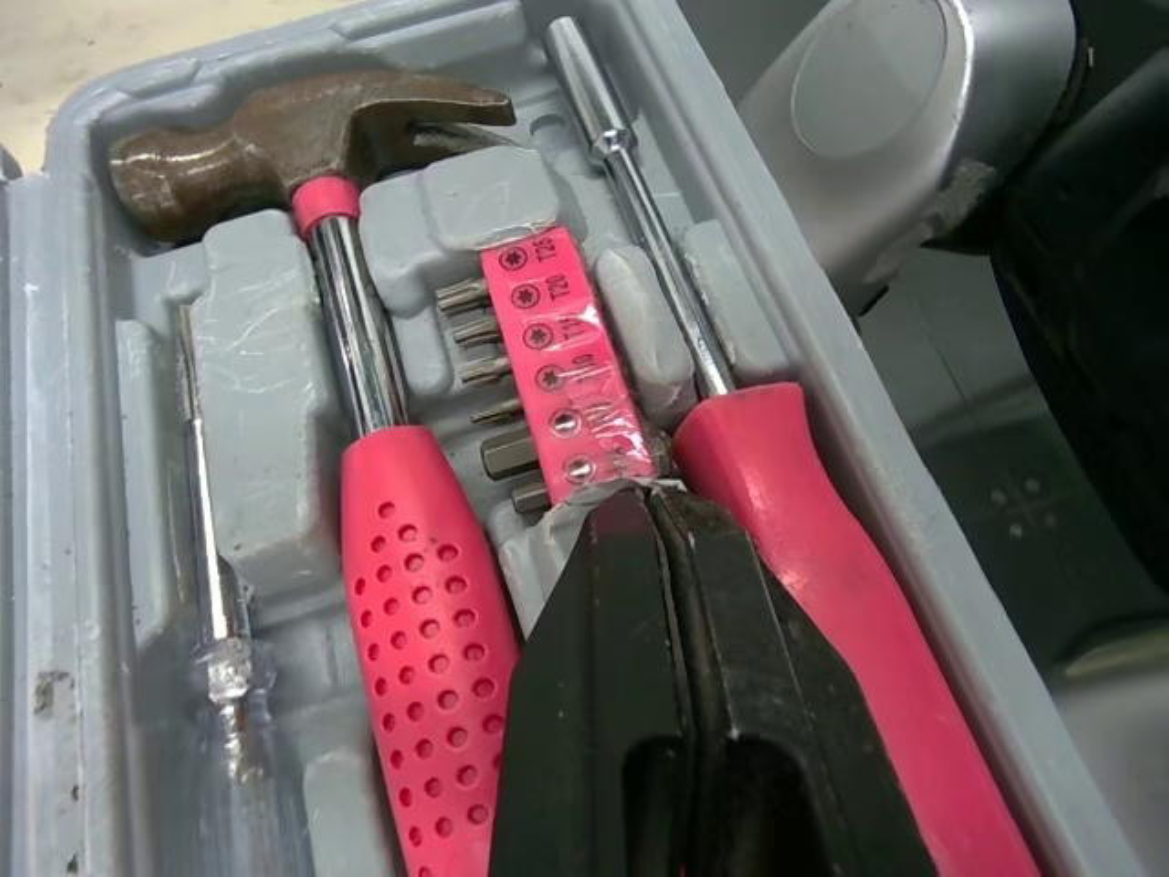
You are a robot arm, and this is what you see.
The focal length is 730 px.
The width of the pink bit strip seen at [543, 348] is 15 millimeters.
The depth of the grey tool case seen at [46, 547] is 99 millimeters.
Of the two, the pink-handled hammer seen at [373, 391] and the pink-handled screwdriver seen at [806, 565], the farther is the pink-handled hammer.
